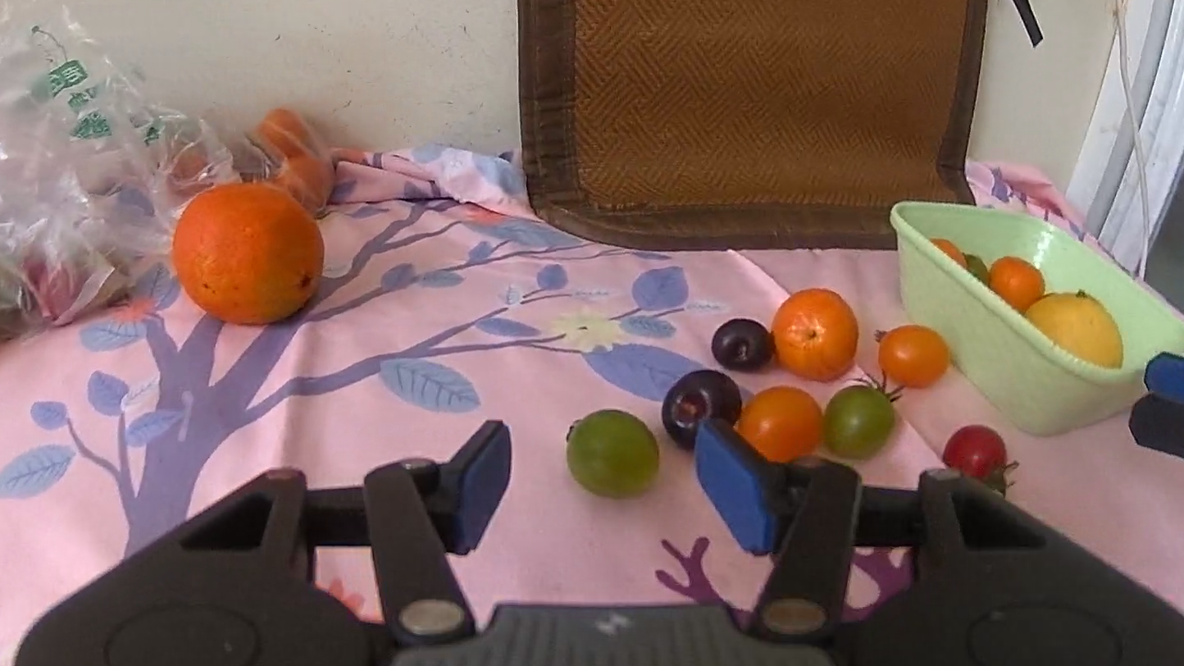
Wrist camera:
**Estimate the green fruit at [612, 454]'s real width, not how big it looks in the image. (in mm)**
29 mm

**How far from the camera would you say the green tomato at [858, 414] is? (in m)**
0.213 m

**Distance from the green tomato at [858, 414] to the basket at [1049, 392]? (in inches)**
4.1 in

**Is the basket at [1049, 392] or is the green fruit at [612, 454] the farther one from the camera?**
the basket

